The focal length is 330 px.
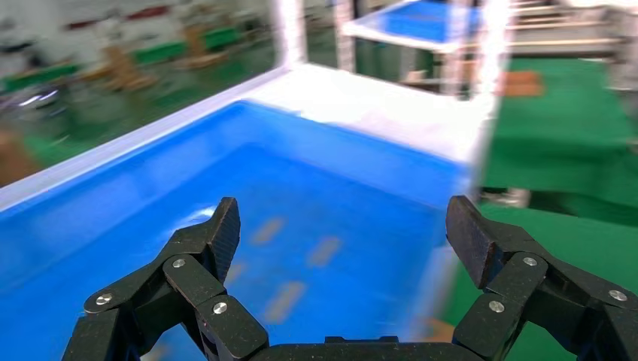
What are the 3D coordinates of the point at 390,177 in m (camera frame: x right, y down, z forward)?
(0.091, -0.009, 0.423)

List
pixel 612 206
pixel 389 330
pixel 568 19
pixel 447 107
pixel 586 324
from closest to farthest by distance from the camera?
pixel 586 324 < pixel 389 330 < pixel 447 107 < pixel 612 206 < pixel 568 19

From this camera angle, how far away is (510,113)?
1.199 m

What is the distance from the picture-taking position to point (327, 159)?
461 mm

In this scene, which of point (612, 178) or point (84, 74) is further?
point (84, 74)

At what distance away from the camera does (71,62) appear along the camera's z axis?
294.4 centimetres

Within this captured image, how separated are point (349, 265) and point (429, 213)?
0.416 ft

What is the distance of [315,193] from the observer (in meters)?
0.419

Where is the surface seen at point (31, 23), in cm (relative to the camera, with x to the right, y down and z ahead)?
(-240.4, -134.5, 271.7)

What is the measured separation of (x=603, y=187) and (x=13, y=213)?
4.825ft

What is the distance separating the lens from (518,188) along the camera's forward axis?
119.6 centimetres

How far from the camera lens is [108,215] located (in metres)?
0.368

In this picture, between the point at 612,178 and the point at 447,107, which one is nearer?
the point at 447,107

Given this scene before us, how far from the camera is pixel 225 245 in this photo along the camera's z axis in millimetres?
130

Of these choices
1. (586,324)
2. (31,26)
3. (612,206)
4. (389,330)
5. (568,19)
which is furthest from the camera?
(31,26)

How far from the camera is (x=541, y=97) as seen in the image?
4.215 ft

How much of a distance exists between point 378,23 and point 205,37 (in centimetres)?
296.3

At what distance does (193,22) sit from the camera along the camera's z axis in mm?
3420

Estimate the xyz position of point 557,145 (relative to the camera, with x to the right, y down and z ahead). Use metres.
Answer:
(0.806, -0.132, 1.099)

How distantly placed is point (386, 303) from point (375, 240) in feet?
0.253

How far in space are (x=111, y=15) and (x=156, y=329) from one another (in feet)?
12.535

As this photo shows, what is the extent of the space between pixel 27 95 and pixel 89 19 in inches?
33.74

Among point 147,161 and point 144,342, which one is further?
point 147,161
